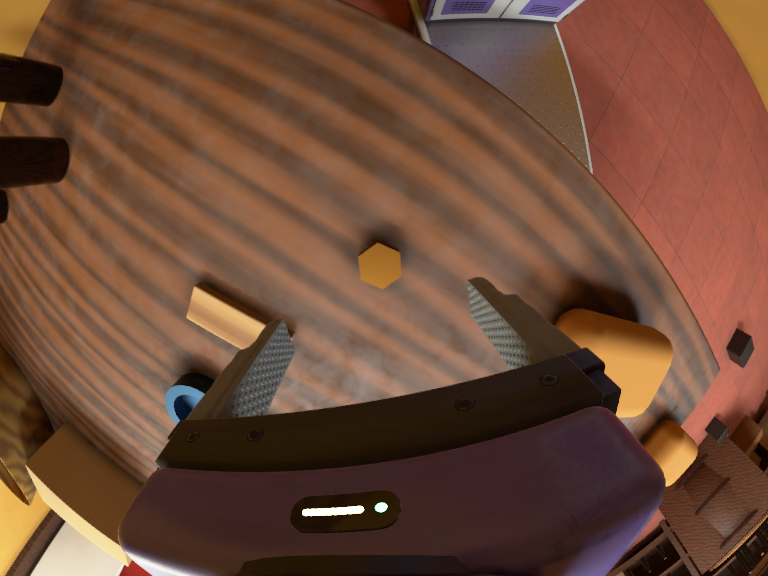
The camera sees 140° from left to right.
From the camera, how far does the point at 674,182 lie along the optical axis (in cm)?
105.5

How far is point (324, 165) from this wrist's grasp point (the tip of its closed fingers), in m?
0.21

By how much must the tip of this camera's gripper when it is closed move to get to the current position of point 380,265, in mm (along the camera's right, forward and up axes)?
(0, 142, 41)

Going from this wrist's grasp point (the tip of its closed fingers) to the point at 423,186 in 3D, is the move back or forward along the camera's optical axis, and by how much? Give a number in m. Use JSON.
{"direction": "forward", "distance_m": 0.140}

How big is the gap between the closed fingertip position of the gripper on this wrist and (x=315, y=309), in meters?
0.20

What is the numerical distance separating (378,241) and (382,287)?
0.160ft

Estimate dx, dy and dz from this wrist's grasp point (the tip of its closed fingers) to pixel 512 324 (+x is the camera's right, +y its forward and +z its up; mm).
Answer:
(54, -69, 4)

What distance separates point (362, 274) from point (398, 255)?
1.68 inches

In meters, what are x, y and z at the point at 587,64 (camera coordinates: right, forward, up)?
(0.876, 0.914, 0.962)

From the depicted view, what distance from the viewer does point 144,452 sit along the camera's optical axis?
1.484ft

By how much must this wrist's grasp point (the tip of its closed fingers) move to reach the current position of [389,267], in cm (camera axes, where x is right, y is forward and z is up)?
(1.0, 14.3, 3.9)

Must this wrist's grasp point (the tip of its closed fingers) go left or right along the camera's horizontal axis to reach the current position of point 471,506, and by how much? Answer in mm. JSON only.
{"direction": "right", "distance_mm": 17}

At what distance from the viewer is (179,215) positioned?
0.33m

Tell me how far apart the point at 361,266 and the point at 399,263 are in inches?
1.56

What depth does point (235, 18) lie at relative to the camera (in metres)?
0.25

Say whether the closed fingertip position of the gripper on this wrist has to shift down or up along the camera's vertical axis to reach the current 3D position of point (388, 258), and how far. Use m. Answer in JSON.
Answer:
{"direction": "up", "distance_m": 0.048}

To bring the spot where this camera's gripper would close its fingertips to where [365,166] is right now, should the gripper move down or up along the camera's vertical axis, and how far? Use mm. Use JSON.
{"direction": "up", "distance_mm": 147}

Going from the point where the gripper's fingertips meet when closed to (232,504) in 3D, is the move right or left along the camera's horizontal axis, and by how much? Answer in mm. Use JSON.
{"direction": "left", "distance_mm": 25}

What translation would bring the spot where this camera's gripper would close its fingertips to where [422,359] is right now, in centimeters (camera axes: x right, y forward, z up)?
(5.2, 20.1, -7.2)

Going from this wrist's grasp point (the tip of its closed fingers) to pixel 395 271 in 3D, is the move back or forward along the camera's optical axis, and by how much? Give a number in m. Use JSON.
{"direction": "forward", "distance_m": 0.145}
